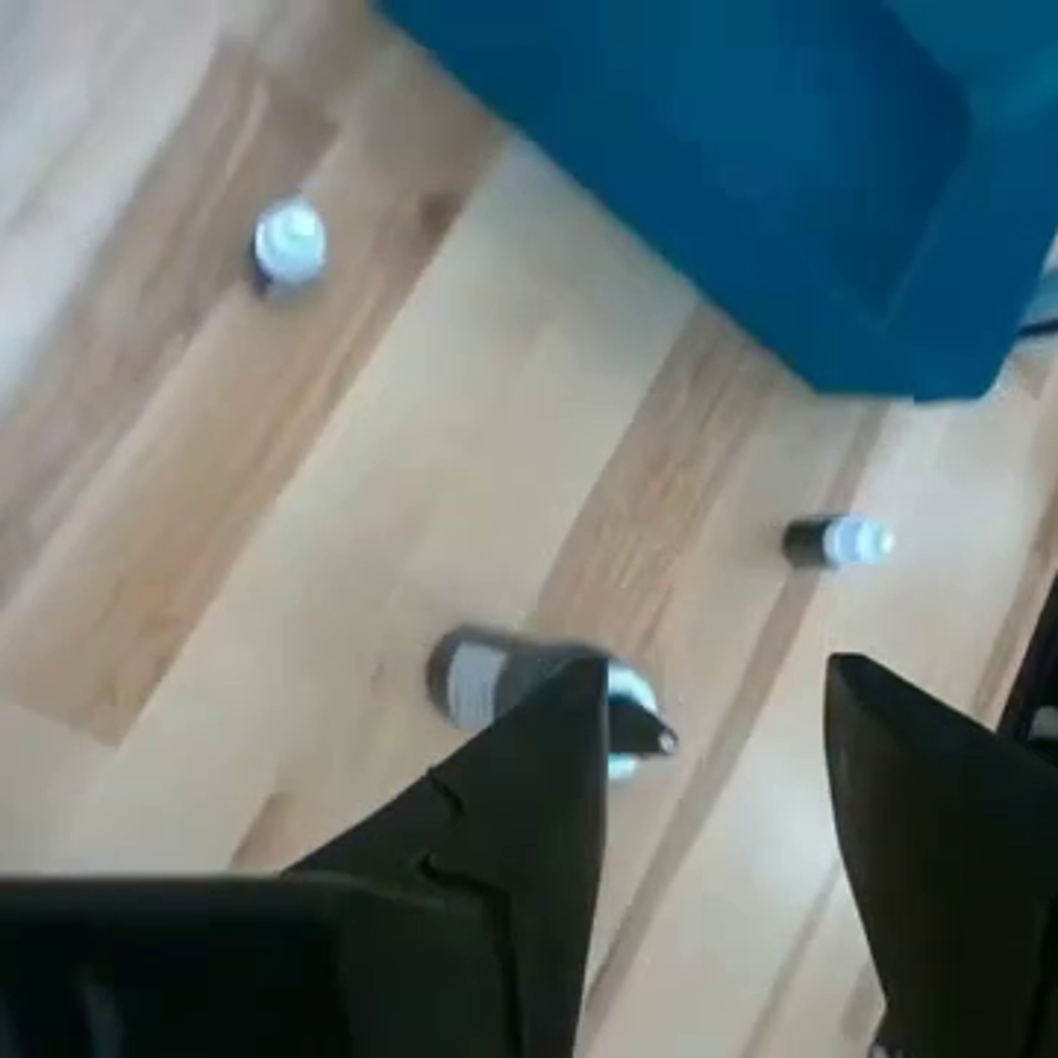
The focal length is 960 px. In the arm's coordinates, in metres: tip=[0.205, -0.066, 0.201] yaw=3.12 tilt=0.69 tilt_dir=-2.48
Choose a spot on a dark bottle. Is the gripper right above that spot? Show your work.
Dark bottle: at (492, 677)
Going straight down, the gripper lands at: (300, 640)
Error right in the image ≈ 0.042 m
Error up in the image ≈ -0.010 m
Image right, in the arm's axes = (cos(yaw), sin(yaw)) = (cos(3.12), sin(3.12)) = (-1.000, 0.022)
Image up, in the arm's axes = (-sin(yaw), cos(yaw)) = (-0.022, -1.000)
Move = error right × image right + error up × image up = 0.042 × (-1.000, 0.022) + (-0.010) × (-0.022, -1.000) = (-0.042, 0.011) m
New position = tip + move = (0.205, -0.066) + (-0.042, 0.011) = (0.163, -0.055) m
Distance to move = √((-0.042)² + 0.011²) = 0.043 m
Lined up (within 0.02 m)? 0.043 ≥ 0.02, so no
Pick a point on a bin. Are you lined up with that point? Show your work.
Bin: at (780, 148)
Going straight down, the gripper lands at: (300, 640)
Error right in the image ≈ 0.177 m
Error up in the image ≈ 0.190 m
Image right, in the arm's axes = (cos(yaw), sin(yaw)) = (cos(3.12), sin(3.12)) = (-1.000, 0.022)
Image up, in the arm's axes = (-sin(yaw), cos(yaw)) = (-0.022, -1.000)
Move = error right × image right + error up × image up = 0.177 × (-1.000, 0.022) + 0.190 × (-0.022, -1.000) = (-0.181, -0.186) m
New position = tip + move = (0.205, -0.066) + (-0.181, -0.186) = (0.024, -0.252) m
Distance to move = √((-0.181)² + (-0.186)²) = 0.260 m
Lined up (within 0.02 m)? 0.260 ≥ 0.02, so no
